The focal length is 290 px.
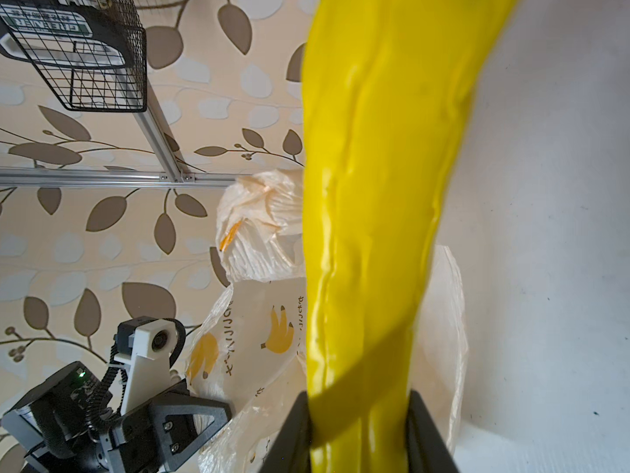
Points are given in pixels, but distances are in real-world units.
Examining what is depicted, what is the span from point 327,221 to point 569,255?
0.585ft

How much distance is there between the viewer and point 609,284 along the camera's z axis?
0.135 metres

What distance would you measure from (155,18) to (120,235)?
56.6cm

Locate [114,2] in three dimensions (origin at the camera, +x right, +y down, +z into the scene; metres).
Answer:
(-0.219, -0.244, 0.371)

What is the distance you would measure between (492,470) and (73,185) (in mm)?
1110

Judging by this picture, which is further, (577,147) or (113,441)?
(113,441)

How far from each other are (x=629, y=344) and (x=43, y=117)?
98.6cm

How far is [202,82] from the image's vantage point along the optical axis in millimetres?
645

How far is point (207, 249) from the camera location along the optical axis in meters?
0.917

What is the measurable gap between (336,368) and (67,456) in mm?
411

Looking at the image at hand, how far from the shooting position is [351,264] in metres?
0.064

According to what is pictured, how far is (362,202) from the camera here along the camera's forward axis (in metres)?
0.060

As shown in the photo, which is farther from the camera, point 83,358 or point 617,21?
point 83,358

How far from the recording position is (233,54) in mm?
587

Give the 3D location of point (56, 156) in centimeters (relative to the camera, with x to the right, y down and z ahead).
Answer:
(-63.5, -18.8, 85.1)

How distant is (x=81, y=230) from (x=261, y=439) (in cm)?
85.8

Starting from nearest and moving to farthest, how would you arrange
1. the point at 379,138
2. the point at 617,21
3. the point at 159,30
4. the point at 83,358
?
the point at 379,138 → the point at 617,21 → the point at 159,30 → the point at 83,358

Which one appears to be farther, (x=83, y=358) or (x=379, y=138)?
(x=83, y=358)

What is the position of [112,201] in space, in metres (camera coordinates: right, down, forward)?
(-0.557, -0.091, 0.927)

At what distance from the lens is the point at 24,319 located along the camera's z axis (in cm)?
81.6

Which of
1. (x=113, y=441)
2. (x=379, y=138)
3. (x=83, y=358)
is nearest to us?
(x=379, y=138)

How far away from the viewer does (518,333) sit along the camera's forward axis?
0.197 meters

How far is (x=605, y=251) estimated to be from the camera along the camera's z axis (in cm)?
13.7
